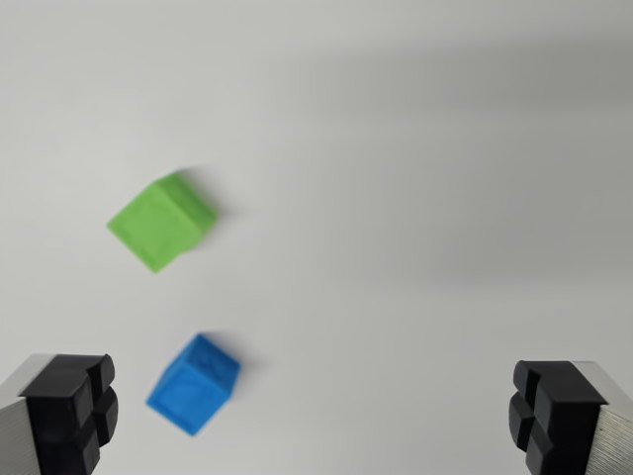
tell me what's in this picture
a green block and a blue block sit on a plain pale surface, with black gripper fingers at the bottom corners.
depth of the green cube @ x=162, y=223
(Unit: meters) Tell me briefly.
It's about 0.398 m away.
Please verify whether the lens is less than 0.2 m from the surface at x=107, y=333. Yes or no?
no
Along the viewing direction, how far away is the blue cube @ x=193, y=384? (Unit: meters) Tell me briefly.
The depth is 0.433 m.
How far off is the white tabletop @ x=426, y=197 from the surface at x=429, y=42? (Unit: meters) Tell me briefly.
~0.127 m
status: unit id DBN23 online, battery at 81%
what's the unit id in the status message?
it's DBN23
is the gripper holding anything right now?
no, there's nothing between its fingers.
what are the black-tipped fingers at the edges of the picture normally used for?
they're used for gripping and picking things up.
